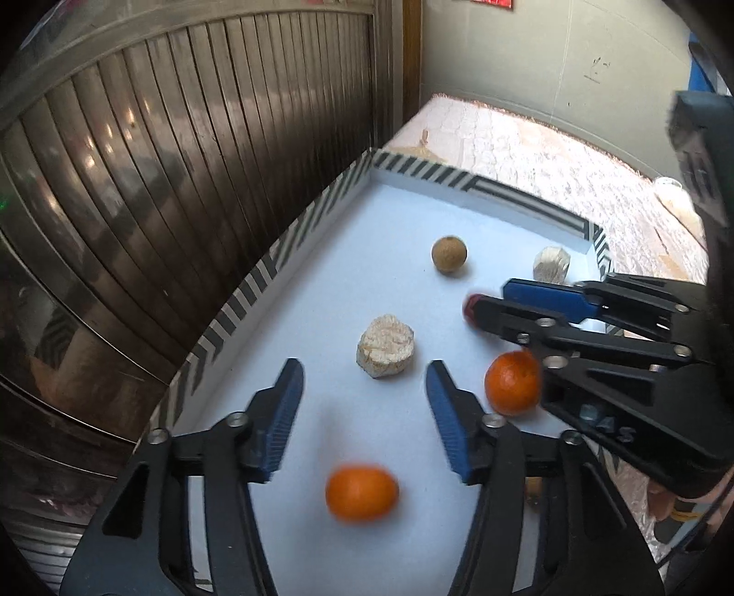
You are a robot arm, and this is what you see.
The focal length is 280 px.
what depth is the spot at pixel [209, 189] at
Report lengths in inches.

8.9 inches

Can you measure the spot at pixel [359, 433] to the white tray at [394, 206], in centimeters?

18.1 centimeters

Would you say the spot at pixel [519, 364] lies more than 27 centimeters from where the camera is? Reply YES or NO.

NO

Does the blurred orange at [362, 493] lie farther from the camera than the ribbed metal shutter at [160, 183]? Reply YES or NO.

NO

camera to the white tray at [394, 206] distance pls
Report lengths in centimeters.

23.2 centimeters

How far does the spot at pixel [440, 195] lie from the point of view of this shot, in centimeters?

23.3 centimeters

